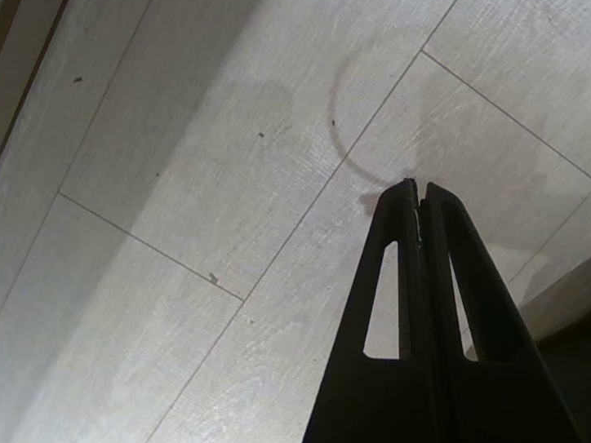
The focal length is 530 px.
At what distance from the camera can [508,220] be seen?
459 millimetres

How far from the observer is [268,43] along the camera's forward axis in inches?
17.05

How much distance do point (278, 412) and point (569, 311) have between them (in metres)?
0.322

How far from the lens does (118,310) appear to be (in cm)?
56.0

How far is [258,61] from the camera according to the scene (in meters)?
0.440

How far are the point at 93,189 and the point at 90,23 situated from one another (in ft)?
0.472

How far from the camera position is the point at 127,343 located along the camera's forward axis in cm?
57.4

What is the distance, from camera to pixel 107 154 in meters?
0.493

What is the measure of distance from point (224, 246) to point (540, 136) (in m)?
0.301

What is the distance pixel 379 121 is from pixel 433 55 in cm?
6.8

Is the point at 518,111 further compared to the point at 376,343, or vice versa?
the point at 376,343

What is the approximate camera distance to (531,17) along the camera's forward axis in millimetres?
393

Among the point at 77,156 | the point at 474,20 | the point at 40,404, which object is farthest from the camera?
the point at 40,404

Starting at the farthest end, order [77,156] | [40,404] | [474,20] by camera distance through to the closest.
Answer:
[40,404], [77,156], [474,20]

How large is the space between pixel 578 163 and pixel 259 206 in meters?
0.284

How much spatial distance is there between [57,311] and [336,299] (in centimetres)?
28.3

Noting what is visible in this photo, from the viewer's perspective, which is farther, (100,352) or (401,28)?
(100,352)

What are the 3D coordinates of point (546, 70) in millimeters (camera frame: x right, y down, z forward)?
(203, -123, 405)

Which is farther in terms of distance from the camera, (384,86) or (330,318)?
(330,318)

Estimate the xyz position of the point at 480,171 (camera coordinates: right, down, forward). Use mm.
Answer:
(161, -44, 447)

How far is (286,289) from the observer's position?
1.708ft

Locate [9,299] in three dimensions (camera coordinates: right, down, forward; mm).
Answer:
(-282, 79, 572)

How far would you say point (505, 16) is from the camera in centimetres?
39.5
